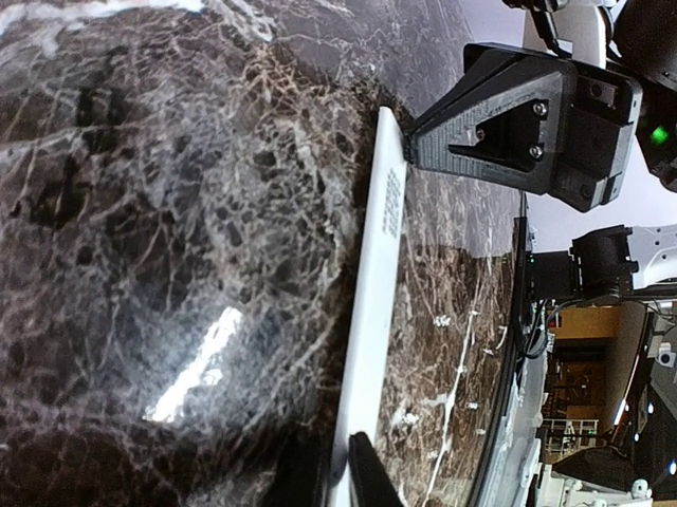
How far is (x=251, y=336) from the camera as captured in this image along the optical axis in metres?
0.082

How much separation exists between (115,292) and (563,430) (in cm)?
569.7

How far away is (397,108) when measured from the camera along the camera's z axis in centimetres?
15.8

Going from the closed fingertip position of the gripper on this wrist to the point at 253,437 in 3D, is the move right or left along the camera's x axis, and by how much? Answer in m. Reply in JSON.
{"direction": "left", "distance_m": 0.021}

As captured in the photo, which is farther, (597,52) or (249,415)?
(597,52)

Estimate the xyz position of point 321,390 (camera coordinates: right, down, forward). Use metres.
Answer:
(-0.003, 0.039, 0.101)

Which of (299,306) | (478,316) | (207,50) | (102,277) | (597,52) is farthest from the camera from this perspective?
(478,316)

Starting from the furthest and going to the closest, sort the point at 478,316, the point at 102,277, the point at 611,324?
the point at 611,324 → the point at 478,316 → the point at 102,277

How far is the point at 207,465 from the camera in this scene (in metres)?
0.068

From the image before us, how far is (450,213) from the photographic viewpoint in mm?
205

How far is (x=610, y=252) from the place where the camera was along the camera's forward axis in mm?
330

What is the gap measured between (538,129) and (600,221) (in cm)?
57.7

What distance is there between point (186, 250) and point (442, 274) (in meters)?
0.146

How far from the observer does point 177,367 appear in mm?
66

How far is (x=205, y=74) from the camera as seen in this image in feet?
0.247

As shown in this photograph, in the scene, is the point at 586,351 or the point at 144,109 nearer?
the point at 144,109

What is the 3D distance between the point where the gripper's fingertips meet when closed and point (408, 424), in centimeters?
6.5

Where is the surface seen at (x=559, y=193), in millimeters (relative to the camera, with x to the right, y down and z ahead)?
(114, -31, 154)

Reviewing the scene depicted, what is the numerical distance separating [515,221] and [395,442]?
1.276ft

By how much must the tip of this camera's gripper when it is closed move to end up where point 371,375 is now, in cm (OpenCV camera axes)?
(1.2, -1.3, 2.5)

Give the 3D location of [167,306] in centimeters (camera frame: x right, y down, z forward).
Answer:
(-3.2, 1.0, 6.6)

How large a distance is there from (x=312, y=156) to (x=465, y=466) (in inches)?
9.33

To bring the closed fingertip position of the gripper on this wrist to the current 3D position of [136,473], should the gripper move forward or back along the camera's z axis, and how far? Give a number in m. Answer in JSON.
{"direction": "back", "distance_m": 0.038}

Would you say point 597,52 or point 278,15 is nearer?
point 278,15

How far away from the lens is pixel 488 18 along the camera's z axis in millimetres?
387

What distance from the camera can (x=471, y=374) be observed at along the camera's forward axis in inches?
8.84

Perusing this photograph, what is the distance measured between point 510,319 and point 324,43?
1.129 ft
